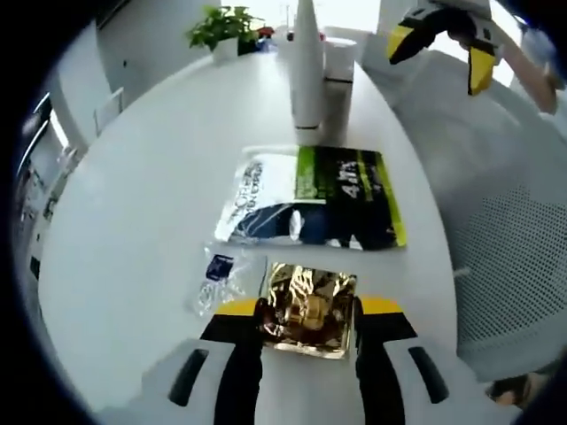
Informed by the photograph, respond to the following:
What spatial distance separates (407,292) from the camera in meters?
0.122

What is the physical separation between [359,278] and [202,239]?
0.134m

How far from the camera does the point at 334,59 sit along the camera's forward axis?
119mm

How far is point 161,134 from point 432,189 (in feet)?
1.472

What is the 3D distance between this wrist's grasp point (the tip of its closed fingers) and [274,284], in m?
0.019

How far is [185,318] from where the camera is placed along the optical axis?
11.3 centimetres

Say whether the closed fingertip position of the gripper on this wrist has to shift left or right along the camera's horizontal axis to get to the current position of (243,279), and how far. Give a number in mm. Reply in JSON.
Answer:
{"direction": "left", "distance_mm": 42}

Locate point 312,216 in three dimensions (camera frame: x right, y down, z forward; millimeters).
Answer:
(8, -2, 155)

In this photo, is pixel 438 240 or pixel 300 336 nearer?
pixel 300 336

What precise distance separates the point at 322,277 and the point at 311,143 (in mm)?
140

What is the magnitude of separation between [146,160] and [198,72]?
70.6cm

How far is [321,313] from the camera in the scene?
0.117 metres

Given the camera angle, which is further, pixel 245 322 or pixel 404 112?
pixel 404 112

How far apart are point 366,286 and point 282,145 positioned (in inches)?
6.78

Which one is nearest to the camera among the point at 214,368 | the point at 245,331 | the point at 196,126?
the point at 214,368

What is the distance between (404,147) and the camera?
0.209 meters

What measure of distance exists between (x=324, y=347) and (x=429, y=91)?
35.9 centimetres

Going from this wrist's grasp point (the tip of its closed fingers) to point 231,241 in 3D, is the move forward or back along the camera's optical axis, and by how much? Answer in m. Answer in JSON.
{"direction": "forward", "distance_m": 0.023}

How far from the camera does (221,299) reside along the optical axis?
4.83 inches

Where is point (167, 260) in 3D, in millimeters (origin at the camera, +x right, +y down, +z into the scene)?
(-123, 39, 138)

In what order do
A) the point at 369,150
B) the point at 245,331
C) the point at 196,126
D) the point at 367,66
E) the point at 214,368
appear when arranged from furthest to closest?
the point at 367,66, the point at 196,126, the point at 369,150, the point at 245,331, the point at 214,368

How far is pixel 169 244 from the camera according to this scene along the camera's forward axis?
0.478 feet

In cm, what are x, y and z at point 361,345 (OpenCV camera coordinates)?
(2.6, 5.5, 6.5)

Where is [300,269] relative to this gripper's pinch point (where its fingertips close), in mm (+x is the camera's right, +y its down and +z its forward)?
(2, -13, 10)

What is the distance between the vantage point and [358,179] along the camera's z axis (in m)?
0.175

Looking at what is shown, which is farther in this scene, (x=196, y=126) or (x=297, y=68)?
(x=196, y=126)

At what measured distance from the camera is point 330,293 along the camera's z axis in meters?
0.125
